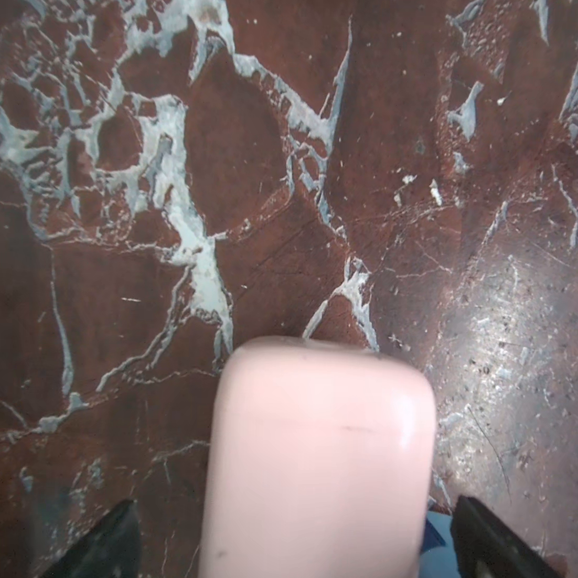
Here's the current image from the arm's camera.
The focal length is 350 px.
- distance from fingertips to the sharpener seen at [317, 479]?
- 1 inch
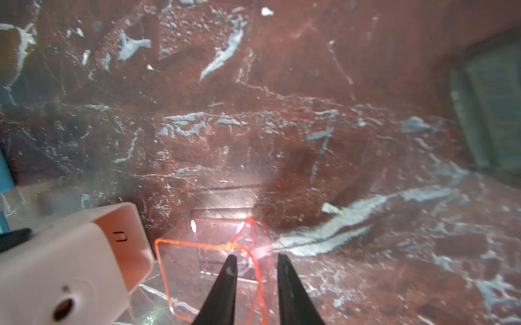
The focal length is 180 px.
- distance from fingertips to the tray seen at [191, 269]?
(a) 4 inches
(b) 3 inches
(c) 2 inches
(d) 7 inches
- b
